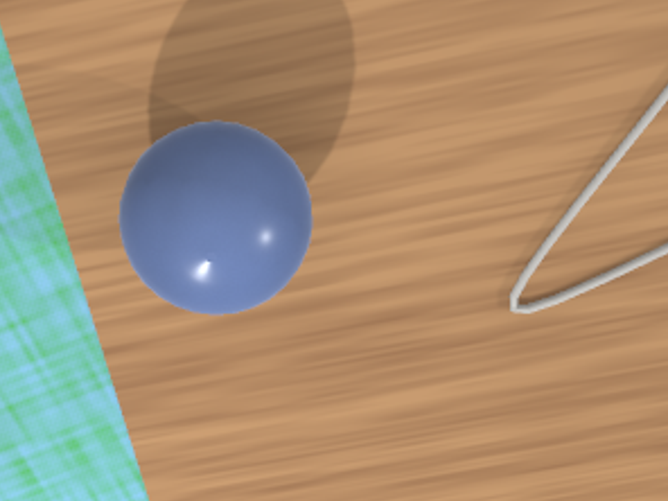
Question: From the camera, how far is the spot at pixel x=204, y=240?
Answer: About 14.3 inches

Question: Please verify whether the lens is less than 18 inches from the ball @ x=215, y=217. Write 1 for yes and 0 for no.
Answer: 1

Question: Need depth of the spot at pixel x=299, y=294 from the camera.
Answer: About 17.5 inches

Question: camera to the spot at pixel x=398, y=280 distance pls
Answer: About 17.5 inches

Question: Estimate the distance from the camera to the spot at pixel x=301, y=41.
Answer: About 16.0 inches

